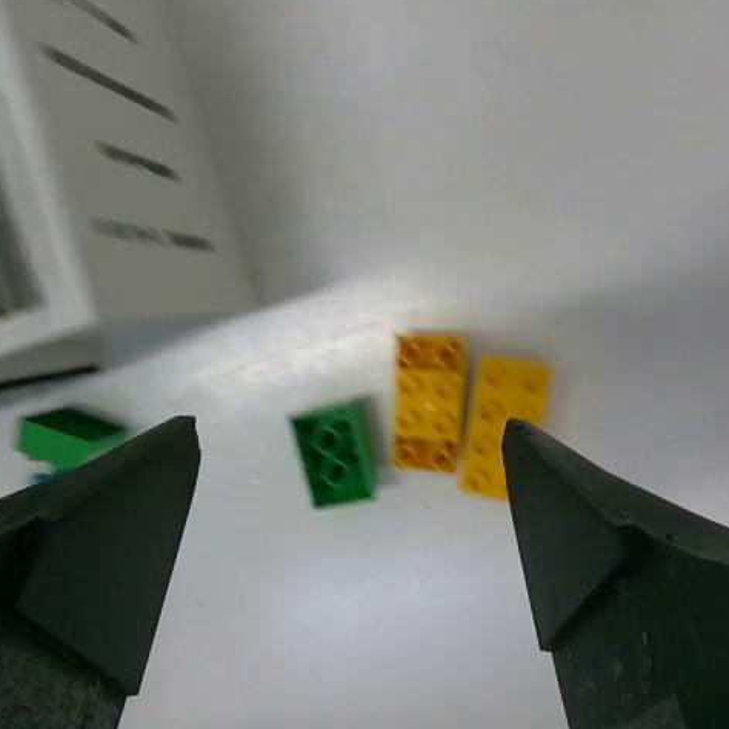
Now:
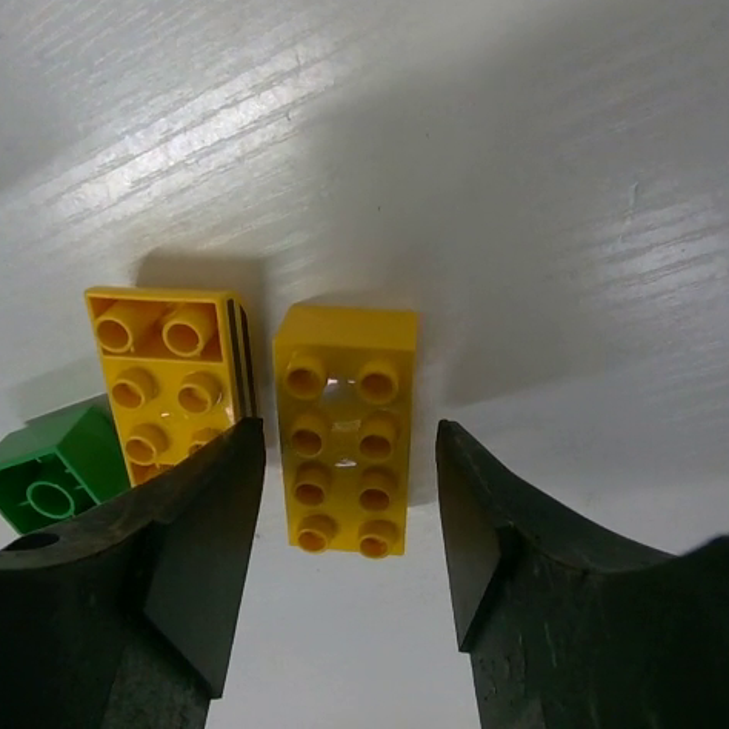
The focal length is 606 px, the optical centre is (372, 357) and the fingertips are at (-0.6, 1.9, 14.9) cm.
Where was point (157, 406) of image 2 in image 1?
[421, 396]
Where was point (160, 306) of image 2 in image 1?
[434, 342]
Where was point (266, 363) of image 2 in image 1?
[473, 380]
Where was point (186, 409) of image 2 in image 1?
[437, 398]
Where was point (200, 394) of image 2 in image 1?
[446, 390]
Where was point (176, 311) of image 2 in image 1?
[443, 346]
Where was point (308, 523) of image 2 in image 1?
[473, 476]
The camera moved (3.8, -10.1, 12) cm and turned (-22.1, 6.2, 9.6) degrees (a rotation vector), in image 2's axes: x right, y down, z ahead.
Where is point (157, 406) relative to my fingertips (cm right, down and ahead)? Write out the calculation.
In image 1: (421, 396)
Lens distortion: small
With the camera's turn undone = (421, 396) rotated by (22.1, -6.2, -9.6) degrees = (341, 153)
Disparity in y = 153 − 406 = -253 px
Pixels from centre = 153 − 357 = -204 px
Depth = (focal length × move down − pixels from centre × move ahead) / disparity = (606 × (-10.1) − (-204) × 12) / (-253) = (-6120.6 − (-2448)) / (-253) = -3672.6 / (-253) = 14.5 cm
Right of the camera = (x − centre x) × depth / focal length = (157 − 372) × 14.5 / 606 = -5.1 cm
Down from the camera = (y − centre y) × depth / focal length = (406 − 357) × 14.5 / 606 = 1.2 cm
From the fingertips = (right, down, depth) − fingertips = (-5.1, 1.2, 14.5) − (-0.6, 1.9, 14.9) = (-4.5, -0.7, -0.4) cm
Between the fingers? maybe
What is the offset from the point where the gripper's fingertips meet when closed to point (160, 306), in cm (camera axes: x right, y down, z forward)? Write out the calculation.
In image 1: (434, 342)
Lens distortion: small
With the camera's turn undone = (434, 342) rotated by (22.1, -6.2, -9.6) degrees = (346, 89)
Disparity in y = 89 − 306 = -217 px
Pixels from centre = 89 − 357 = -268 px
Depth = (focal length × move down − pixels from centre × move ahead) / disparity = (606 × (-10.1) − (-268) × 12) / (-217) = (-6120.6 − (-3216)) / (-217) = -2904.6 / (-217) = 13.4 cm
Right of the camera = (x − centre x) × depth / focal length = (160 − 372) × 13.4 / 606 = -4.7 cm
Down from the camera = (y − centre y) × depth / focal length = (306 − 357) × 13.4 / 606 = -1.1 cm
From the fingertips = (right, down, depth) − fingertips = (-4.7, -1.1, 13.4) − (-0.6, 1.9, 14.9) = (-4.1, -3.0, -1.5) cm
Between the fingers? no
